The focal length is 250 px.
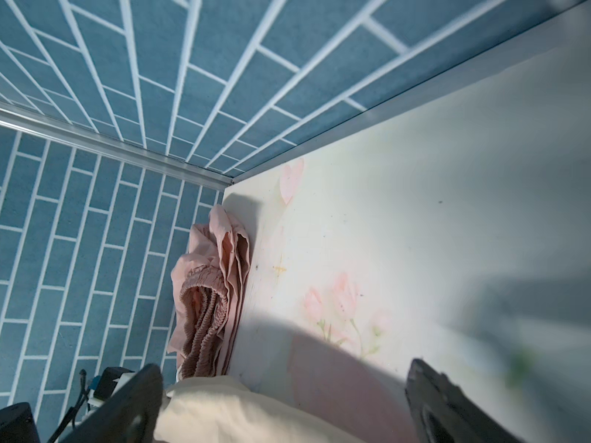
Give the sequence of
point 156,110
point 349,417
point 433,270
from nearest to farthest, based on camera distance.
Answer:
point 433,270, point 349,417, point 156,110

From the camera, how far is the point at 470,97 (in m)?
0.134

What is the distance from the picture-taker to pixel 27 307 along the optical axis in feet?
1.359

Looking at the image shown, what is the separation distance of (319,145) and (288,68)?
79 mm

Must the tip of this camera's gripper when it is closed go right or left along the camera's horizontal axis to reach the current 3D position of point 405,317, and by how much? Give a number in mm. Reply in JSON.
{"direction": "right", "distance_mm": 63}

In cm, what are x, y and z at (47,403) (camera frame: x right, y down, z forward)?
(-47.1, 32.2, 43.0)

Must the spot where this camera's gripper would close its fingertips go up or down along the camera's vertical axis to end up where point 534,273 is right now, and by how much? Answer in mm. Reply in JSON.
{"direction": "up", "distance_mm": 36}

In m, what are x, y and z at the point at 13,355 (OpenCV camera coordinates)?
(-0.507, 0.224, 0.407)

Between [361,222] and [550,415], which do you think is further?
[361,222]

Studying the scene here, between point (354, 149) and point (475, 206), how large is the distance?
0.104 metres

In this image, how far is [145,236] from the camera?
498 millimetres

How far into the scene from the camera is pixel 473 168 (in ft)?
0.401

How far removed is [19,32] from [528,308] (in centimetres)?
38.4

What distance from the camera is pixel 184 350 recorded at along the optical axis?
1.131 feet

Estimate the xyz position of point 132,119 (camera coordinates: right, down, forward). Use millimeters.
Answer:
(-224, -131, 331)

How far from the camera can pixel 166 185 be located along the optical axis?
20.20 inches

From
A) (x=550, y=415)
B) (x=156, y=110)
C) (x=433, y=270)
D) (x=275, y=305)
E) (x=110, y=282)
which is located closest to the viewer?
(x=550, y=415)

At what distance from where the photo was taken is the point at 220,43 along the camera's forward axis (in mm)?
175

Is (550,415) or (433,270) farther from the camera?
(433,270)

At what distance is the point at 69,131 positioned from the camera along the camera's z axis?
16.68 inches

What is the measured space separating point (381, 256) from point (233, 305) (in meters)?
0.218

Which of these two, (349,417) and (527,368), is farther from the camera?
(349,417)

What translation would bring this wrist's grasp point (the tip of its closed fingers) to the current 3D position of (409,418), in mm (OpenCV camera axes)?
(60, 33, 25)

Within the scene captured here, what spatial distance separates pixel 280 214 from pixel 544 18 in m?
0.221

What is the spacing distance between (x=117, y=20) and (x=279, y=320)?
25.4cm

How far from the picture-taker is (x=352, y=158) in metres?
0.202

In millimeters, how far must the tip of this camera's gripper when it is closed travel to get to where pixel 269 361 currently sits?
160
